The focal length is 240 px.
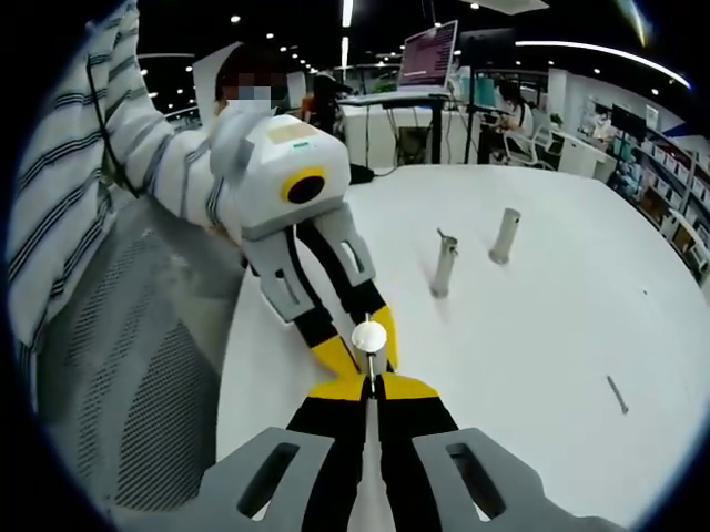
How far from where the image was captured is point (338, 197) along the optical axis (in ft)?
0.490

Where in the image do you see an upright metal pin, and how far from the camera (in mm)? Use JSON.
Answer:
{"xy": [371, 336], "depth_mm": 130}

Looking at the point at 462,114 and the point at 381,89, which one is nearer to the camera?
the point at 462,114

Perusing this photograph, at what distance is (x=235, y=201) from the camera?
116mm

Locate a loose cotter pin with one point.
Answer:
(618, 394)

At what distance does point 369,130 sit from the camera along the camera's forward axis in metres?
1.733

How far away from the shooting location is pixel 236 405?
0.148 meters

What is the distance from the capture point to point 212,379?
0.176m

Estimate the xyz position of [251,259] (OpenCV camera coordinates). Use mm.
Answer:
(-75, -7, 140)

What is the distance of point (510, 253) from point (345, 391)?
0.874ft

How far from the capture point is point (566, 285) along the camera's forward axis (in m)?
0.208

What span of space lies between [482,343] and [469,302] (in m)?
0.046

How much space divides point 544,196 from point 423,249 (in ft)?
1.189

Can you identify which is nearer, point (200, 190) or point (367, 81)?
point (200, 190)

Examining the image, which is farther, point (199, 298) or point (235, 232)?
point (199, 298)

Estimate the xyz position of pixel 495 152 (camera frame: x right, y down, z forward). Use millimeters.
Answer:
(1226, -1122, 1778)

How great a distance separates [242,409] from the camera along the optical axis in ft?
0.476

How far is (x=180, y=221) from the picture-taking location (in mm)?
200

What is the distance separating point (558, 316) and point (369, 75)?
5.373m
